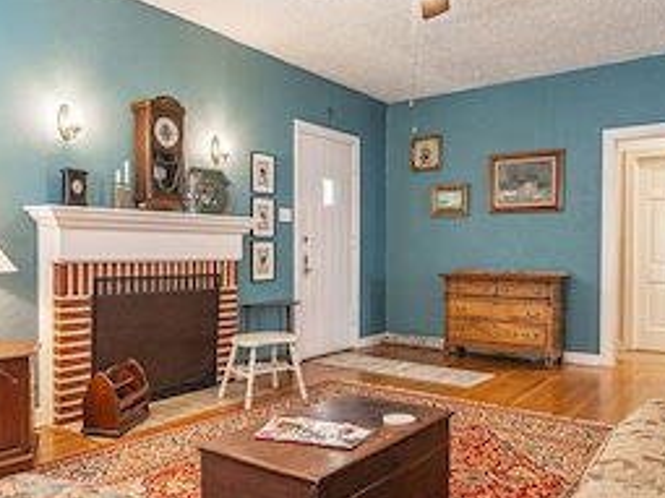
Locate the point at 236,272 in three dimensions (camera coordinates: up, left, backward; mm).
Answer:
(-182, 774, -4635)

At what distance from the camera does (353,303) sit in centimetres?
617

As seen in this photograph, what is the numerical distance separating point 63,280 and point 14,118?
943 millimetres

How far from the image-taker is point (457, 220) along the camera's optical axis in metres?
6.20

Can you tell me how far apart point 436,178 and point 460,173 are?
25 centimetres

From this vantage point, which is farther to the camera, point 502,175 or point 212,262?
point 502,175

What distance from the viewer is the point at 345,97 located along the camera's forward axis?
19.6ft

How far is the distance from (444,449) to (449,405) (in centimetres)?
177

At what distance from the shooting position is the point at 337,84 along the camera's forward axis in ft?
19.3

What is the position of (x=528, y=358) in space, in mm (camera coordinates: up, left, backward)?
(-992, -1735, -5642)

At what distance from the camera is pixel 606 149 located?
5434 millimetres

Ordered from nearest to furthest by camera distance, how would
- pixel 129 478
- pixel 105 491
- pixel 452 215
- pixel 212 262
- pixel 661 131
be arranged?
pixel 105 491 → pixel 129 478 → pixel 212 262 → pixel 661 131 → pixel 452 215

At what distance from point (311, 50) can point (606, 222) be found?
9.69ft

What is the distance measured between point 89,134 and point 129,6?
35.9 inches

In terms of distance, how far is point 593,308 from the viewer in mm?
5536

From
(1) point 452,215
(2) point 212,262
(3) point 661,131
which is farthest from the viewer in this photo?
(1) point 452,215

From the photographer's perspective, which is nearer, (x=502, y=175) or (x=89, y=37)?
(x=89, y=37)

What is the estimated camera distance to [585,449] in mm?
3128

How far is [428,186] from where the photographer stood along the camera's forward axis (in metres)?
6.34

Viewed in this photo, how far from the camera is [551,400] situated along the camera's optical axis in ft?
13.7

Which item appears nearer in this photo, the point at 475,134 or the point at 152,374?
the point at 152,374

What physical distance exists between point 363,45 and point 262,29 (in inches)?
33.3

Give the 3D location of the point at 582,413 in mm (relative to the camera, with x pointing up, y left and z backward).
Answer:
(-1019, -1525, -3891)
